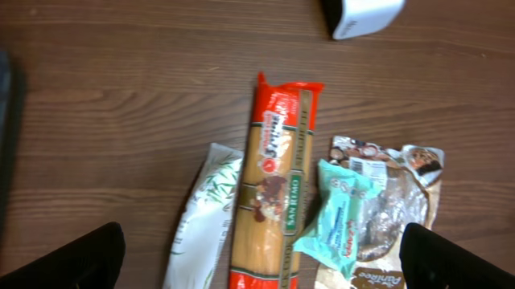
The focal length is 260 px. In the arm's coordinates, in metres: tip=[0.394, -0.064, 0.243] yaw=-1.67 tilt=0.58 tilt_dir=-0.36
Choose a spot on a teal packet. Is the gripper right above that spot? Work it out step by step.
Teal packet: at (327, 240)
Where the gripper would land: (227, 193)
Gap right in the picture: about 0.120 m
Gap up in the picture: about -0.057 m
Picture right, in the arm's axes = (cos(yaw), sin(yaw)) = (cos(-1.67), sin(-1.67)) = (-0.099, -0.995)
Picture up, in the arm's axes = (-sin(yaw), cos(yaw)) = (0.995, -0.099)
Move = gap right * picture right + gap up * picture up = 0.120 * (-0.099, -0.995) + (-0.057) * (0.995, -0.099) = (-0.069, -0.114) m
New position = tip + move = (0.394, -0.064) + (-0.069, -0.114) = (0.325, -0.178) m
Distance to move = sqrt((-0.069)^2 + (-0.114)^2) = 0.133 m
Lined up (within 0.02 m)? 0.133 >= 0.02, so no
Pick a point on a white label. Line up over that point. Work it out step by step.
White label: at (371, 168)
Where the gripper would land: (227, 193)
Gap right in the picture: about 0.194 m
Gap up in the picture: about 0.028 m
Picture right, in the arm's axes = (cos(yaw), sin(yaw)) = (cos(-1.67), sin(-1.67)) = (-0.099, -0.995)
Picture up, in the arm's axes = (-sin(yaw), cos(yaw)) = (0.995, -0.099)
Move = gap right * picture right + gap up * picture up = 0.194 * (-0.099, -0.995) + 0.028 * (0.995, -0.099) = (0.009, -0.196) m
New position = tip + move = (0.394, -0.064) + (0.009, -0.196) = (0.403, -0.260) m
Distance to move = sqrt(0.009^2 + (-0.196)^2) = 0.196 m
Already lined up (within 0.02 m)? 0.196 >= 0.02, so no
